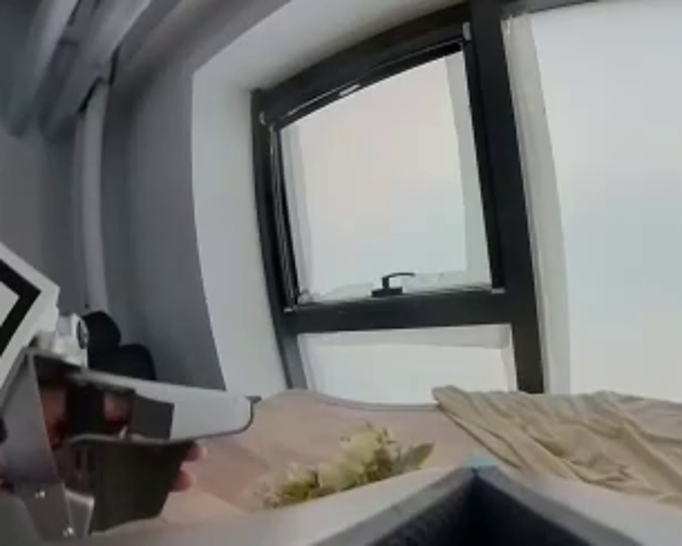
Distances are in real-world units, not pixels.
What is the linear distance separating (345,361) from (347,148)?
75.7cm

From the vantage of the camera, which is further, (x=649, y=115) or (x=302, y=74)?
(x=302, y=74)

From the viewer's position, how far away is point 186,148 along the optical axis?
118.3cm

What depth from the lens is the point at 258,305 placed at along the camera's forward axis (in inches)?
51.13

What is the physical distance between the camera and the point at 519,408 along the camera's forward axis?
0.491 metres

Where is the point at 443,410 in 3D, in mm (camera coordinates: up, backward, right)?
(-268, -600, 186)

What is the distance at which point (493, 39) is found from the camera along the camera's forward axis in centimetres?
74.9

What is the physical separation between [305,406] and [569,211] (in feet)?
2.753

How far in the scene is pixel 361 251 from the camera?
1.192 metres

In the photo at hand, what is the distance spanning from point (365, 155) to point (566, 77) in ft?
2.212

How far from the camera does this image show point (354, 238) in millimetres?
1205

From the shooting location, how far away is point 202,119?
1197 millimetres

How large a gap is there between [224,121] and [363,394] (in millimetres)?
1119

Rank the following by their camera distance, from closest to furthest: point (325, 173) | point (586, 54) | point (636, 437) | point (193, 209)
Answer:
point (636, 437), point (586, 54), point (193, 209), point (325, 173)

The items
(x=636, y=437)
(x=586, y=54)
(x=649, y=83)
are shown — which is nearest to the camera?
(x=636, y=437)

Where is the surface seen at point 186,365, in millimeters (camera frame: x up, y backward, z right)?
(-336, -1310, -600)

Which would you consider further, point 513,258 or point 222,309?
point 222,309

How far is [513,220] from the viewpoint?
2.472 feet

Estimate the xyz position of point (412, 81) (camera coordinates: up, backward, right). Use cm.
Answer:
(61.3, -100.4, 19.2)

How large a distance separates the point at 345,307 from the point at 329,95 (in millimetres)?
733

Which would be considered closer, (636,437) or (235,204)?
(636,437)

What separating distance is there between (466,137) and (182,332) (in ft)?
3.886

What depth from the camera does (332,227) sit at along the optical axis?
1265 millimetres
